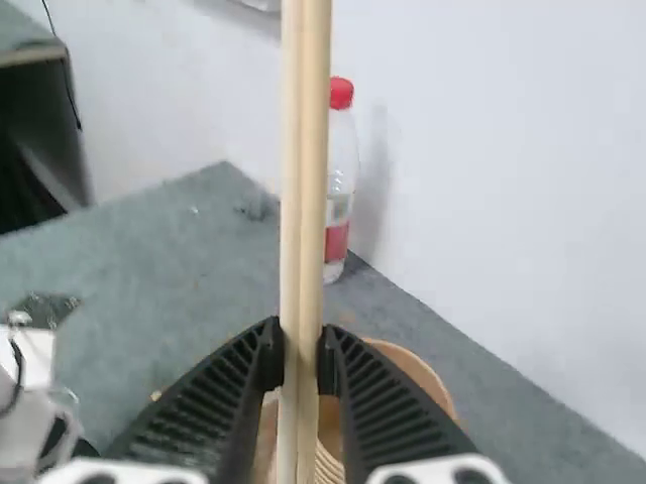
<question>Less than 90 cm from the camera: is that where point [268, 209] is? (Y/N)</question>
<answer>Y.</answer>
<question>Which is nearer in depth, point [633, 226] or point [184, 126]?</question>
<answer>Point [633, 226] is the nearer one.</answer>
<question>For this image, determine the depth of point [540, 146]. I need it in cm.</question>
<answer>Maybe 35.8 cm.</answer>
<question>I want to know how far point [585, 122] is from the camera. I need it in cm.</question>
<answer>I'd say 33.0 cm.</answer>
<question>Tell me the distance from the viewpoint to point [511, 200]. I need it in cm.</question>
<answer>It's 39.3 cm away.</answer>
<question>need distance point [511, 200] to point [540, 146]
I need it in cm.</question>
<answer>Around 5.2 cm, point to point.</answer>
<question>depth of point [554, 390]
I need it in cm.</question>
<answer>Estimated at 44.3 cm.</answer>
<question>Give me the direct distance from point [184, 126] to point [554, 390]. I need it in cm.</question>
<answer>Roughly 60.7 cm.</answer>
